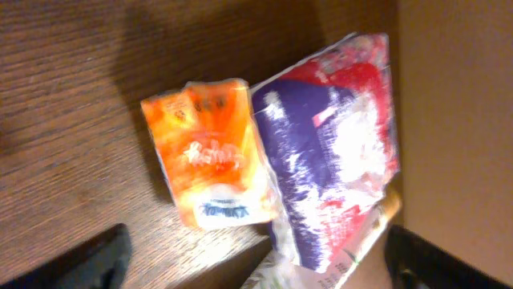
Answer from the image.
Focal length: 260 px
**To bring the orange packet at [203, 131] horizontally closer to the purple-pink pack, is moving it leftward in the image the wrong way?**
yes

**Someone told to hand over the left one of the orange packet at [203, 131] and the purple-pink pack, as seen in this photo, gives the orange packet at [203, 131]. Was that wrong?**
no

